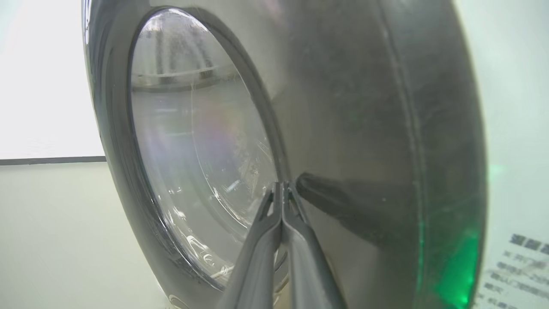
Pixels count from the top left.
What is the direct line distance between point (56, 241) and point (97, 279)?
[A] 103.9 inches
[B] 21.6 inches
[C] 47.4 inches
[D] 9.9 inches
[D]
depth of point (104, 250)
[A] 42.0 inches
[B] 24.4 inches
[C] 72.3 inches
[B]
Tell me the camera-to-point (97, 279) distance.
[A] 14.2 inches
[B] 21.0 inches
[B]
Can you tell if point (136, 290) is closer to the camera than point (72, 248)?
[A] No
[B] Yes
[B]
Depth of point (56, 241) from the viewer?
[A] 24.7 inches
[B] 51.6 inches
[A]
